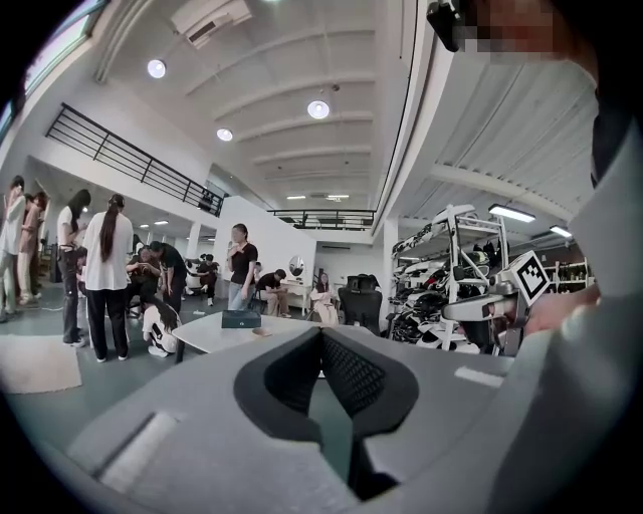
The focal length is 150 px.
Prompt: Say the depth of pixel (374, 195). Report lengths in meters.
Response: about 7.225 meters

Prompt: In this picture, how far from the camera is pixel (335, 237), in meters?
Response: about 5.659 meters

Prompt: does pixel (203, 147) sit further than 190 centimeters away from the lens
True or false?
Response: true

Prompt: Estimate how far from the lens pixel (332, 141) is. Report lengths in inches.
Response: about 210.6 inches

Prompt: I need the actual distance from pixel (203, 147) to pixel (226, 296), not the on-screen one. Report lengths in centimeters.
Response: about 545.2 centimeters

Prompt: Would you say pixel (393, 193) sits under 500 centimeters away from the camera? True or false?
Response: true

